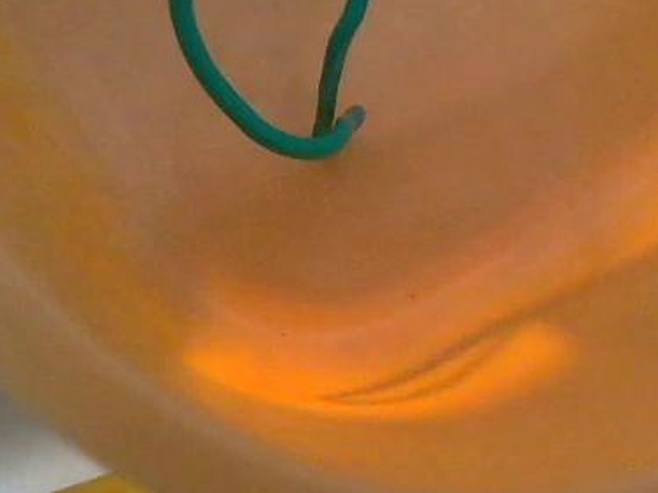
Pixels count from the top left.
[INFO] the orange bin located at <522, 262> distance from the surface at <420, 280>: 19 mm
[INFO] the orange bin located at <522, 262> camera range: 121 mm
[INFO] real distance the surface at <448, 89> to the surface at <570, 13>: 33 mm
[INFO] the surface at <301, 165> → the surface at <559, 48> length: 57 mm
[INFO] camera depth of the surface at <448, 89>: 124 mm
[INFO] the surface at <593, 30> depth estimate: 135 mm
